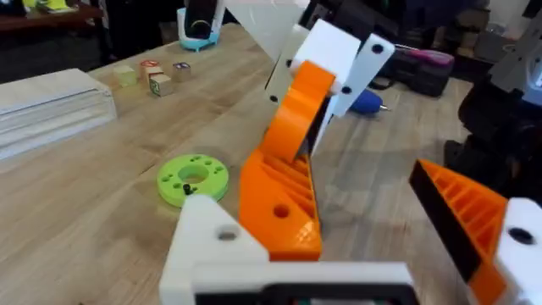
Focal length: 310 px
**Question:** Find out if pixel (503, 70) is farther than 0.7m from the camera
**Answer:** no

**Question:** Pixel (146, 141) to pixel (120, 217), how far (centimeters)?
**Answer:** The distance is about 15.3cm.

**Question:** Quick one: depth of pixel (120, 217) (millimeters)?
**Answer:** Its depth is about 352mm.

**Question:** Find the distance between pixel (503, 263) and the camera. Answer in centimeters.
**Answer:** 10.3cm or so.

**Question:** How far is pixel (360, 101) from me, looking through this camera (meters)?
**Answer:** Around 0.598m.

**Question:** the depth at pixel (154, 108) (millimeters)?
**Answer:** The camera is 553mm from pixel (154, 108).

